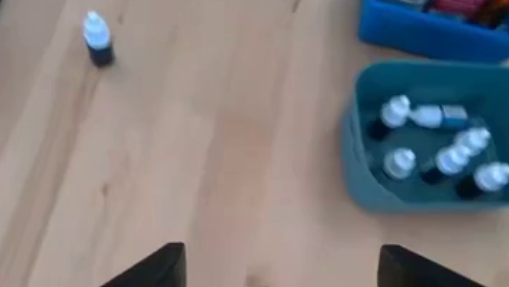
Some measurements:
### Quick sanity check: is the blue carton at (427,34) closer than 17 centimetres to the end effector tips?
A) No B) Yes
A

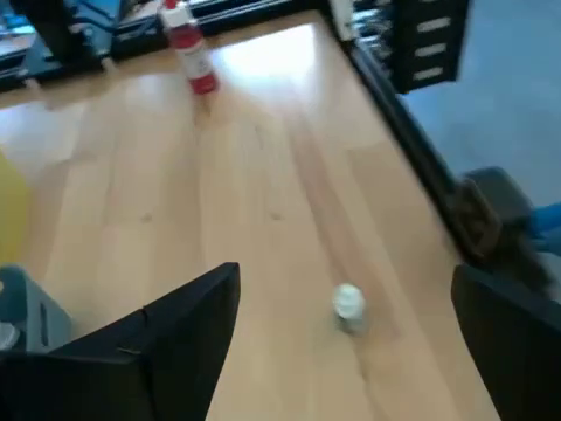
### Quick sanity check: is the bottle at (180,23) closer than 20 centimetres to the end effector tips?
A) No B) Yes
A

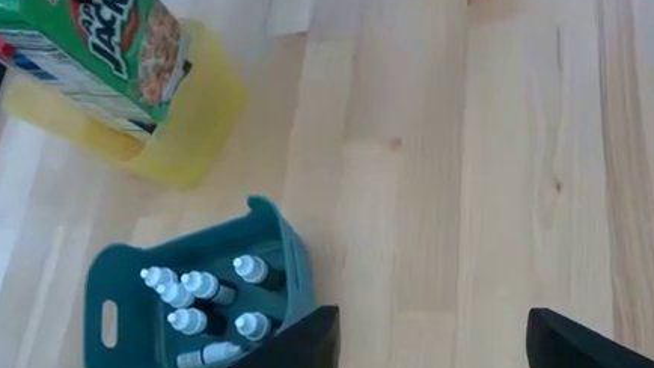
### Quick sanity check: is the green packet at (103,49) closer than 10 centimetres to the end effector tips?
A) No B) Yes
A

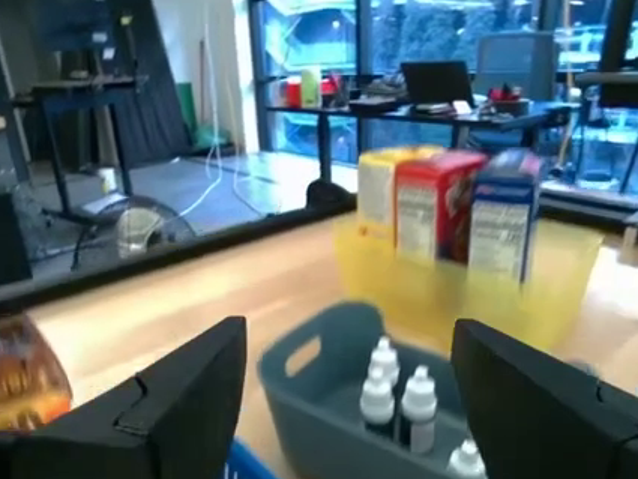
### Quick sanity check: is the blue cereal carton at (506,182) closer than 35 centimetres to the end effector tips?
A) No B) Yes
B

